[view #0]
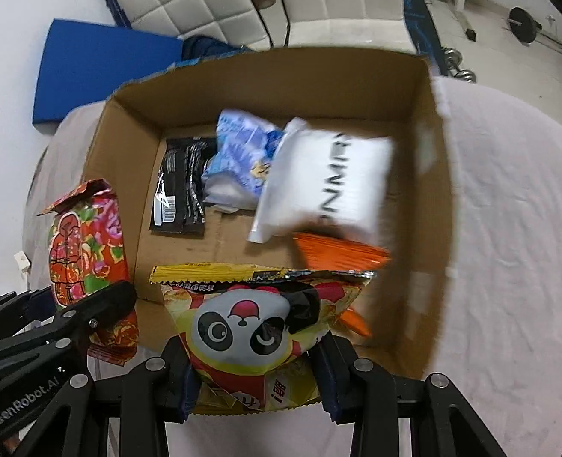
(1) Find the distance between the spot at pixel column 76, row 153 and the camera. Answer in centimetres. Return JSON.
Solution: {"value_cm": 36.8}
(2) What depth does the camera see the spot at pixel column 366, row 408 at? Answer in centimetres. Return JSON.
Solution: {"value_cm": 5.5}
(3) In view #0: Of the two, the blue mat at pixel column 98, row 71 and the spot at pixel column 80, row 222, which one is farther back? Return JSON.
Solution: {"value": "blue mat at pixel column 98, row 71"}
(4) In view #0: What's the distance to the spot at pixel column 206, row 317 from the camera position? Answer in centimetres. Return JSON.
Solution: {"value_cm": 7.5}
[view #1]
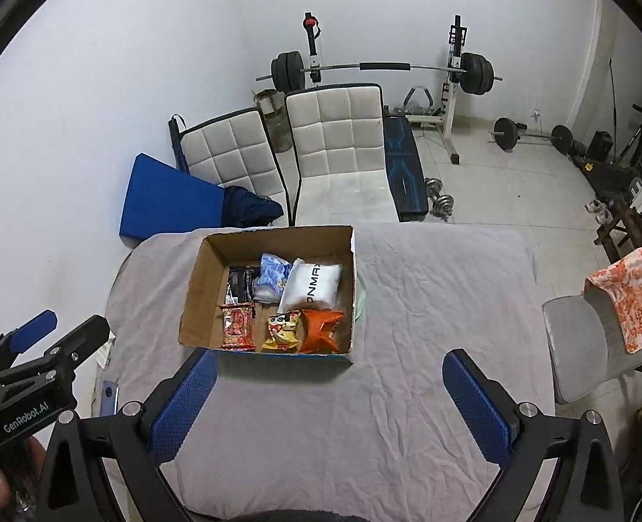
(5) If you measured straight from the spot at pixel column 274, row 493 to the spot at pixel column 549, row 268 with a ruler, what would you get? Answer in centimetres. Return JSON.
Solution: {"value_cm": 176.8}
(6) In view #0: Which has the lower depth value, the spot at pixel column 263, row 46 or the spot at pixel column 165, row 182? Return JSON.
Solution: {"value": "spot at pixel column 165, row 182"}
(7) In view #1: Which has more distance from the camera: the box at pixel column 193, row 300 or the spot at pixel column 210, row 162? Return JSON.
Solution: {"value": "spot at pixel column 210, row 162"}
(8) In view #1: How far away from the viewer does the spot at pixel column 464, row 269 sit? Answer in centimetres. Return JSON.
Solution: {"value_cm": 55.7}
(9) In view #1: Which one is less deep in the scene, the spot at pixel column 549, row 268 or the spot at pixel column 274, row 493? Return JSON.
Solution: {"value": "spot at pixel column 274, row 493"}
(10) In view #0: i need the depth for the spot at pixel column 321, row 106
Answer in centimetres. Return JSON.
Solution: {"value_cm": 25.6}
